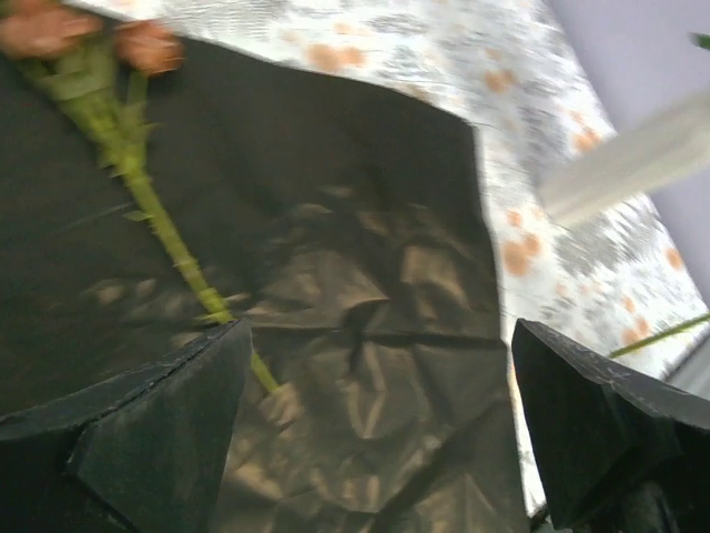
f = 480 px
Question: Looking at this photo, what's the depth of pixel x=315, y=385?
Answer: Approximately 40.0 cm.

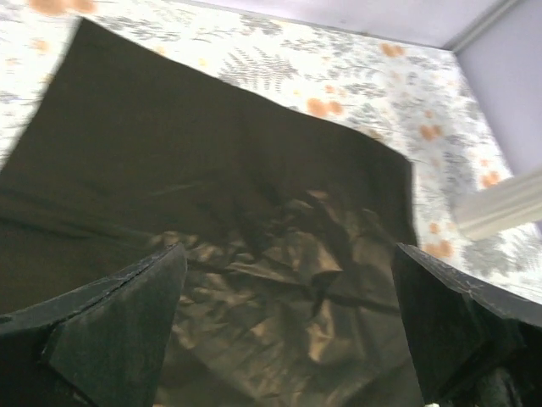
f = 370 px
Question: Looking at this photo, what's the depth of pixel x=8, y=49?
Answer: Approximately 42.0 cm.

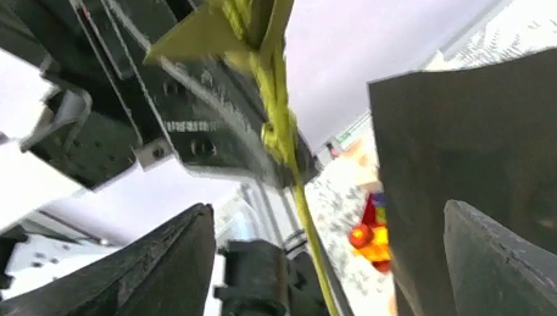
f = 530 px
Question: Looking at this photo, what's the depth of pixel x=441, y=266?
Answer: Approximately 50.2 cm.

